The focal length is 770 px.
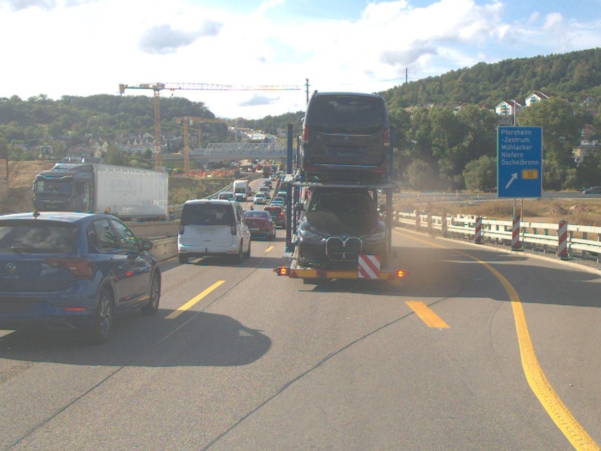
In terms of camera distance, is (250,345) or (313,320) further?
(313,320)

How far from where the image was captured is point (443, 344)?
8.95 m

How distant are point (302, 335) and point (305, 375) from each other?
221 centimetres

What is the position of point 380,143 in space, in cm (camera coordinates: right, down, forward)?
(160, -155, 1519)

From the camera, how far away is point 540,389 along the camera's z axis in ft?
21.9

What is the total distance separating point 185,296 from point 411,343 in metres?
5.81

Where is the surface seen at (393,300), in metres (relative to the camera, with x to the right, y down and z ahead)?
(1.61, 1.24, 13.18)

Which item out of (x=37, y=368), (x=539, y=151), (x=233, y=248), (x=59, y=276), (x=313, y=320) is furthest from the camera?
(x=539, y=151)

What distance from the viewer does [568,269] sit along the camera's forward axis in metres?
20.7

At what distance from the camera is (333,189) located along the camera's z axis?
54.7 feet

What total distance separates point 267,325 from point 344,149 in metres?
5.89

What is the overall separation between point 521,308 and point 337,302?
119 inches

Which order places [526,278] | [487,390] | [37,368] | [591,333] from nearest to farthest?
[487,390]
[37,368]
[591,333]
[526,278]

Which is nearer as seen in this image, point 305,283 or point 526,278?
point 305,283

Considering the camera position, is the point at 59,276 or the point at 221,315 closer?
the point at 59,276

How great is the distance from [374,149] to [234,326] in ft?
20.7

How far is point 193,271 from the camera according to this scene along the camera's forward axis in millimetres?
19224

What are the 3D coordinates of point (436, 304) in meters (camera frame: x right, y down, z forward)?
(2.27, 1.26, 12.72)

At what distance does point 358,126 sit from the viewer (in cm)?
1522

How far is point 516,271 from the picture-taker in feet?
66.0

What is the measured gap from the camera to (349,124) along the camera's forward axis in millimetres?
15188

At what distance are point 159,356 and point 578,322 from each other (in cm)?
628

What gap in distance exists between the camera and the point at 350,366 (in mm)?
7561
